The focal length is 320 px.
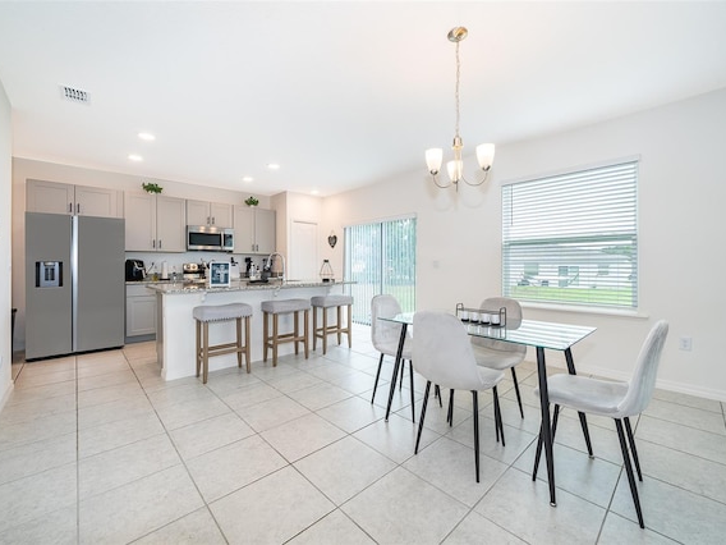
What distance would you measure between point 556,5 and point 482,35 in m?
0.43

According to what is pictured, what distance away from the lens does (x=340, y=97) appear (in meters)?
2.95

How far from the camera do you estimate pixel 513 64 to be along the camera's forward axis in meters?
2.42

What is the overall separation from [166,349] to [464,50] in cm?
377

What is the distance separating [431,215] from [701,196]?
285 centimetres

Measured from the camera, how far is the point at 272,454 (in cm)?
205

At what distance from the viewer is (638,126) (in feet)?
10.1

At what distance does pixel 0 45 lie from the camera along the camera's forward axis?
232cm

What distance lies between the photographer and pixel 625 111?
3.08m

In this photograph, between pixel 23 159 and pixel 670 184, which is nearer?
pixel 670 184

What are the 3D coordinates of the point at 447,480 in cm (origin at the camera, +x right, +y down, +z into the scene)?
(48, 116, 178)

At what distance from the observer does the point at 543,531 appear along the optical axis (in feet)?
4.68

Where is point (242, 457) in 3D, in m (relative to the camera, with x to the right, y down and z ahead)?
(-0.75, 1.15, 2.03)

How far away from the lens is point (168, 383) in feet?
10.8

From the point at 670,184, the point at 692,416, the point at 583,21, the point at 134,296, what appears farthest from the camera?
the point at 134,296

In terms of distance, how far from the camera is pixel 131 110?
3.24 meters

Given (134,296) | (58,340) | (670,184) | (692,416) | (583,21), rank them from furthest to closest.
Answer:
1. (134,296)
2. (58,340)
3. (670,184)
4. (692,416)
5. (583,21)

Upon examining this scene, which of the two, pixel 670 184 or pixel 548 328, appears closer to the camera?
pixel 548 328

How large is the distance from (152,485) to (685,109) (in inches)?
195

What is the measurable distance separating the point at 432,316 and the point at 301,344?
10.0 ft

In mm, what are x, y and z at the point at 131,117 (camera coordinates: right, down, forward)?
(-2369, -1591, 3377)

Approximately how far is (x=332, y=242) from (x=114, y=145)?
3719 millimetres

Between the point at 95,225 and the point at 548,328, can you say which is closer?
the point at 548,328
